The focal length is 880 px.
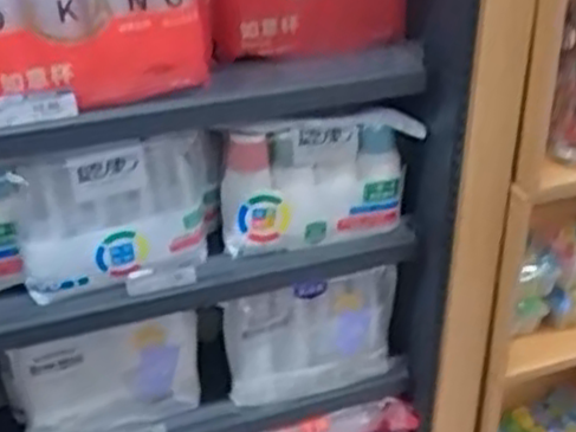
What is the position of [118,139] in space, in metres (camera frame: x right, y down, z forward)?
(-0.234, -0.107, 1.235)

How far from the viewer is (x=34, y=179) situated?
1.23m

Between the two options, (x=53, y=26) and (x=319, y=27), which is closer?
(x=53, y=26)

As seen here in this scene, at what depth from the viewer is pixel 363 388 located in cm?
160.1

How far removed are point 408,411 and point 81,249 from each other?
68.9cm

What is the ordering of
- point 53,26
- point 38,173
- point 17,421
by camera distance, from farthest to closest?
point 17,421, point 38,173, point 53,26

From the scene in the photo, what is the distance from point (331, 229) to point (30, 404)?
0.55m

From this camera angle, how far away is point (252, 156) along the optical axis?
1360mm

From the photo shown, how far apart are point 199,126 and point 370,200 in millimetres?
306

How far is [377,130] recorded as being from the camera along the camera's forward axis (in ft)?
4.44

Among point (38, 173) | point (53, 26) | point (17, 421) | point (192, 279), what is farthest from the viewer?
point (17, 421)

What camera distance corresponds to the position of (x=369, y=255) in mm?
1459

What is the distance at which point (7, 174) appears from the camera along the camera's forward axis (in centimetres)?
123.8

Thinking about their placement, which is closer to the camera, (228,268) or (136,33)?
(136,33)

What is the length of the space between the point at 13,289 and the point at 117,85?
1.179ft

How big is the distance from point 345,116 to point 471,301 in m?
0.45

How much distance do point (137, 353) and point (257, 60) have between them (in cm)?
50.4

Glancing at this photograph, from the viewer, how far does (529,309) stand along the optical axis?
1.54 meters

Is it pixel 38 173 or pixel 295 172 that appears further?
pixel 295 172

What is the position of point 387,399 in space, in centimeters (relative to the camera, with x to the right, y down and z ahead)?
(18.2, 33.6, 160.2)

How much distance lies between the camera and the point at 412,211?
1.43 meters

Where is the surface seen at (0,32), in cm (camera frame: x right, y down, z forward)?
(-35.3, -22.6, 110.8)

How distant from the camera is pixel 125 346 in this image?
4.653ft
